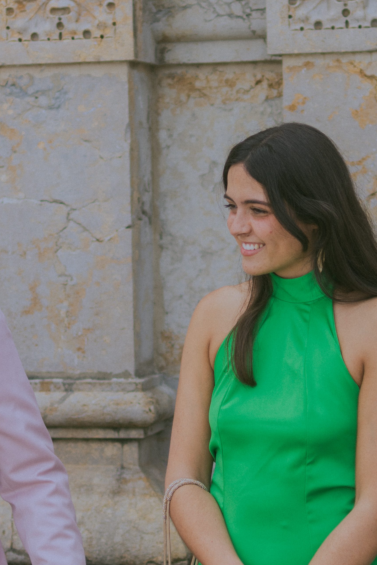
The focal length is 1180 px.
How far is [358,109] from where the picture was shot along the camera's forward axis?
10.1ft

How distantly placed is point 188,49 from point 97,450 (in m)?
1.16

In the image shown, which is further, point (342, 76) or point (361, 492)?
point (342, 76)

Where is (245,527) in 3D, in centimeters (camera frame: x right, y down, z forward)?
(10, 45, 217)

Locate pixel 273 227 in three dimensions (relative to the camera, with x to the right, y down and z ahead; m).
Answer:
(0.16, -0.10, 2.17)

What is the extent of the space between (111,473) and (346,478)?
1.27 m

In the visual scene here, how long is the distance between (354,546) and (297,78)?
146 cm

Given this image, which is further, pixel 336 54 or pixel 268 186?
pixel 336 54

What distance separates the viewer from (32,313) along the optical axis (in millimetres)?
3347

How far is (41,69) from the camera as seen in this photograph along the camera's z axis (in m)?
3.31

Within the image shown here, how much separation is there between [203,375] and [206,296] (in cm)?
16

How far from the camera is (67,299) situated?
3.31 meters

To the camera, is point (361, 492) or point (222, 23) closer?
point (361, 492)

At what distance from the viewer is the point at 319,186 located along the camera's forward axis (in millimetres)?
2165

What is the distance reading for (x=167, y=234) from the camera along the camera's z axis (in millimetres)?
3445

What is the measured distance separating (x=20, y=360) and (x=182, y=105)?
39.9 inches

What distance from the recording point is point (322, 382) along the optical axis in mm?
2135

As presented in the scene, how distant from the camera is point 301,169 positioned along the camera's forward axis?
2.16m

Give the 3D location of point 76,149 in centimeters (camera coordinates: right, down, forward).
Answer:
(-31, -37, 329)

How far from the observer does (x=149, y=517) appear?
319 centimetres

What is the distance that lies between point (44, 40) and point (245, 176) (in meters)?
1.29
